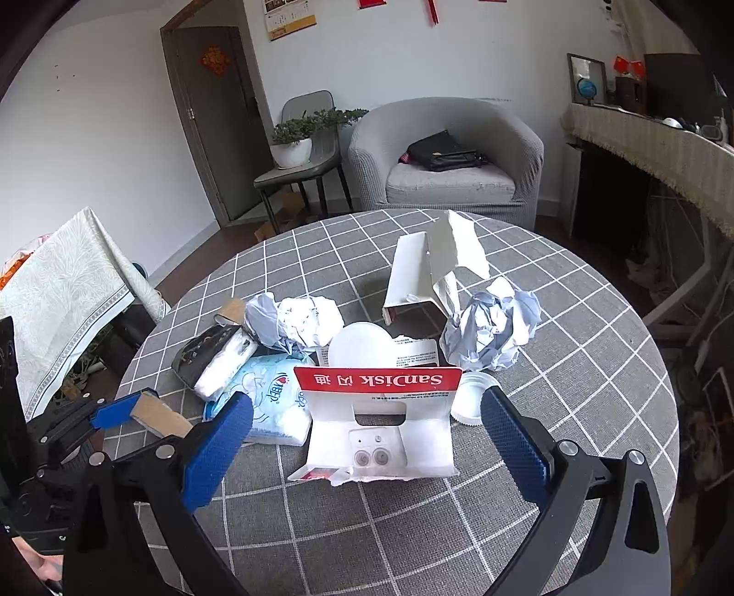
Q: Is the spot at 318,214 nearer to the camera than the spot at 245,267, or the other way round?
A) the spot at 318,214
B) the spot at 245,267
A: B) the spot at 245,267
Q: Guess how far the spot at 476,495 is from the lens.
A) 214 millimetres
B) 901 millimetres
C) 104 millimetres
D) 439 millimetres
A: C) 104 millimetres
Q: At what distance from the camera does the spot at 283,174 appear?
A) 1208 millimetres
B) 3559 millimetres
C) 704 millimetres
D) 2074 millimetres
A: A) 1208 millimetres
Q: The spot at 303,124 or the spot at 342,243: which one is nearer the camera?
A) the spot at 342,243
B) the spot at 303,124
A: A) the spot at 342,243
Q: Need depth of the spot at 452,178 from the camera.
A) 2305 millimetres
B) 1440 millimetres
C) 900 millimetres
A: C) 900 millimetres
